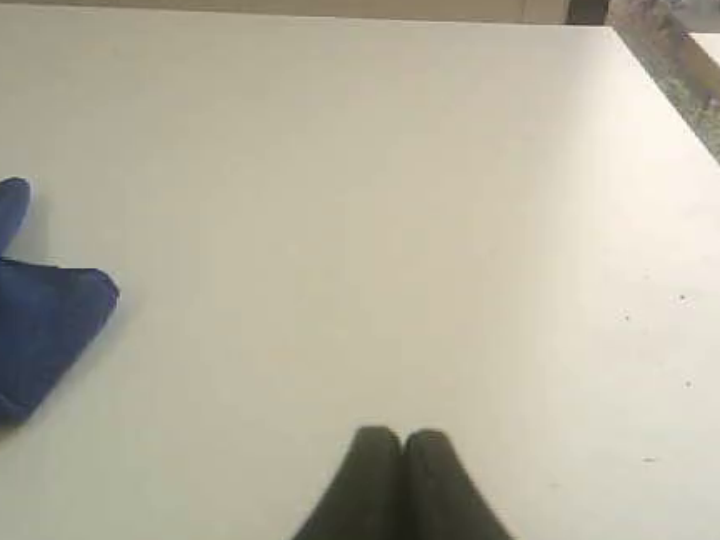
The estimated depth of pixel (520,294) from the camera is 400 millimeters.
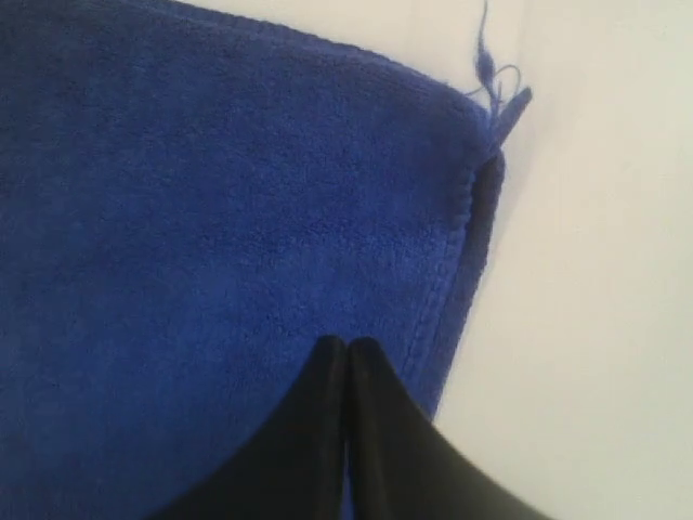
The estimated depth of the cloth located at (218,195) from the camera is 168 millimeters.
